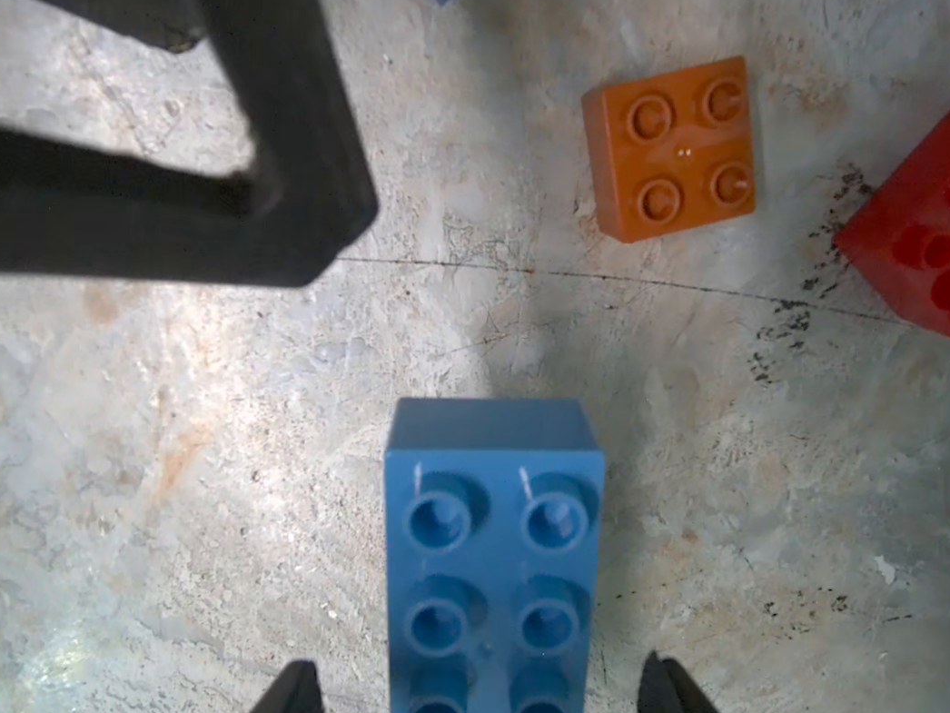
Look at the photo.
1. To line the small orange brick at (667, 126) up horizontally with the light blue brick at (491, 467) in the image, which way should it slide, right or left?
Left.
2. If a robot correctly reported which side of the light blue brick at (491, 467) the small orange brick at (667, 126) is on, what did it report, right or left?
Right.
